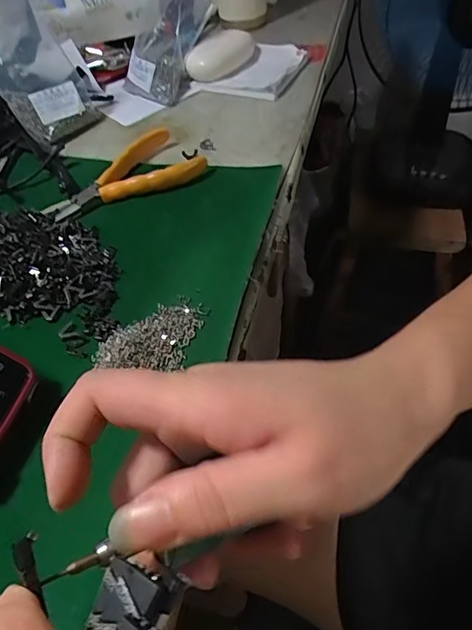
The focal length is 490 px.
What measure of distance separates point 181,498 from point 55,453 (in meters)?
0.047

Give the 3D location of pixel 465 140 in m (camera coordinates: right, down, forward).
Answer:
(0.530, -0.403, 1.138)

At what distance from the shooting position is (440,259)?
1.019 meters

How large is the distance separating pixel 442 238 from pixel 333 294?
30.9 centimetres

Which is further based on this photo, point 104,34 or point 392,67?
point 392,67

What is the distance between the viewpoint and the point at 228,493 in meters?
0.147

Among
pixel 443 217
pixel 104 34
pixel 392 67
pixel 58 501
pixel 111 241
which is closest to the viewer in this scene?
pixel 58 501

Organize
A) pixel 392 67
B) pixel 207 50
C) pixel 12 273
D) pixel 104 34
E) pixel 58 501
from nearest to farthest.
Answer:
pixel 58 501
pixel 12 273
pixel 207 50
pixel 104 34
pixel 392 67

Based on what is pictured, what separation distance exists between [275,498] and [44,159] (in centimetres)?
43.6

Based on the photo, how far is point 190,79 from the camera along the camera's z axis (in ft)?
1.878

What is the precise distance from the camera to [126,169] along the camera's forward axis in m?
0.457

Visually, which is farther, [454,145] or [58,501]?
[454,145]

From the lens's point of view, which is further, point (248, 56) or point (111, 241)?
point (248, 56)

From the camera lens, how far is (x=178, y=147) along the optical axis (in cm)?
48.2

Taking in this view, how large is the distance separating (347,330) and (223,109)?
31.39 inches

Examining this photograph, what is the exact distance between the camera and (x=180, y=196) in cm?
43.4

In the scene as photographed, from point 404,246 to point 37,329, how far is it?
757 millimetres

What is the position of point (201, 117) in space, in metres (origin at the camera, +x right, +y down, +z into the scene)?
(-0.036, -0.209, 0.520)

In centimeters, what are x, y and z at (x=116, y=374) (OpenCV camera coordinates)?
(-4.1, 2.0, 16.9)

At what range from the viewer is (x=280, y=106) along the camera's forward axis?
1.708ft

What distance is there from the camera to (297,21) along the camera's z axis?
690mm

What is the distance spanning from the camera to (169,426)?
0.160 m

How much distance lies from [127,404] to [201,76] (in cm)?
50.8
